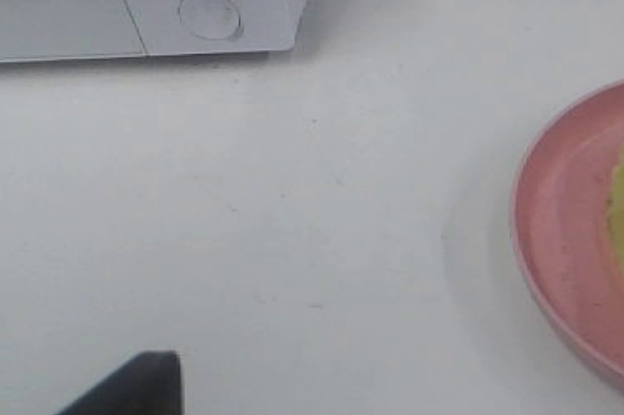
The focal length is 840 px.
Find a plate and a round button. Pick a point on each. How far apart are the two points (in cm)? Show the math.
Plate: at (582, 293), depth ≈ 40.8 cm
Round button: at (209, 15), depth ≈ 49.9 cm
Offset across the image ≈ 25.6 cm
Depth offset = 49.9 - 40.8 = 9.1 cm
Total distance = √(offset across the image² + depth offset²) = √(25.6² + 9.1²) = 27.2 cm
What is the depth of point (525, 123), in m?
0.494
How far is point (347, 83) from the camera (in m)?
0.525
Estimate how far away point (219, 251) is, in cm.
44.6
